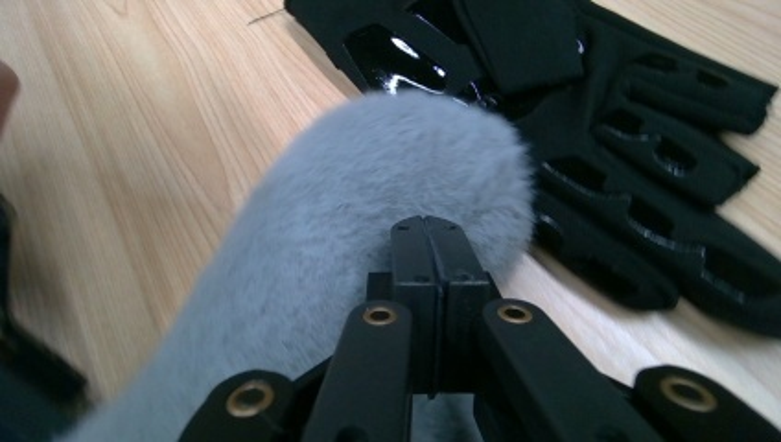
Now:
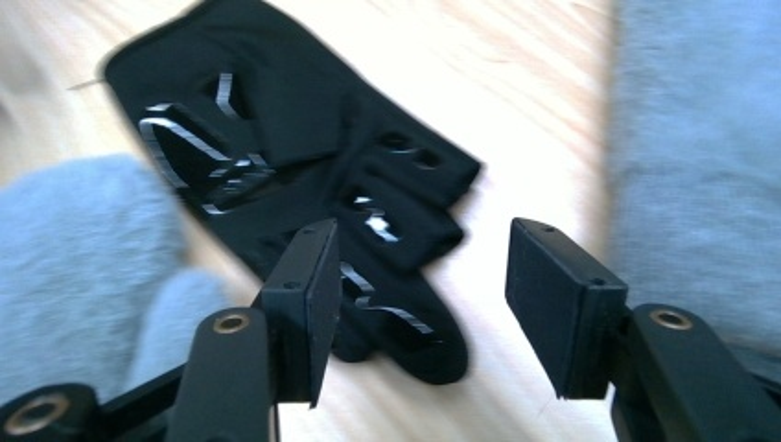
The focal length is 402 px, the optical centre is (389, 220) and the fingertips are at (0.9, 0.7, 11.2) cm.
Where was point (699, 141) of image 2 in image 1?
out of view
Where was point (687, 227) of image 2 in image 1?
out of view
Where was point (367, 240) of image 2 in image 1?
[651, 169]
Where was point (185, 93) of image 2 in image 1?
[388, 15]
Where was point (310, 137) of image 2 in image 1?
[547, 60]
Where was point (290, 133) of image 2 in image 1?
[520, 56]
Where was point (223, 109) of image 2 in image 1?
[436, 33]
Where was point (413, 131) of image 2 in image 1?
[674, 52]
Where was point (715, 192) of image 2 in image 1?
out of view
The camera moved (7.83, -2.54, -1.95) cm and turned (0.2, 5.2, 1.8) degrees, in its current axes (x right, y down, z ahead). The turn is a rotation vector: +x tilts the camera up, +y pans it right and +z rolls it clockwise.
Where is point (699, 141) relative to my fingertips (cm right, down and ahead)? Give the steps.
Same point in image 1: out of view, so can't triangulate
Depth by eye ≈ 17.4 cm
Right of the camera ≈ 13.6 cm
Down from the camera ≈ -3.5 cm
From the fingertips = (right, down, depth) - fingertips = (13.6, -3.5, 17.4) - (0.9, 0.7, 11.2) = (12.7, -4.2, 6.2) cm
Between the fingers? no
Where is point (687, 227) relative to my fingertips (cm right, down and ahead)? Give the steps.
Same point in image 1: out of view, so can't triangulate
Depth by eye ≈ 15.5 cm
Right of the camera = (x - centre x) * depth / focal length = (687 - 389) * 15.5 / 402 = 11.5 cm
Down from the camera = (y - centre y) * depth / focal length = (227 - 220) * 15.5 / 402 = 0.3 cm
From the fingertips = (right, down, depth) - fingertips = (11.5, 0.3, 15.5) - (0.9, 0.7, 11.2) = (10.6, -0.4, 4.3) cm
Between the fingers? no
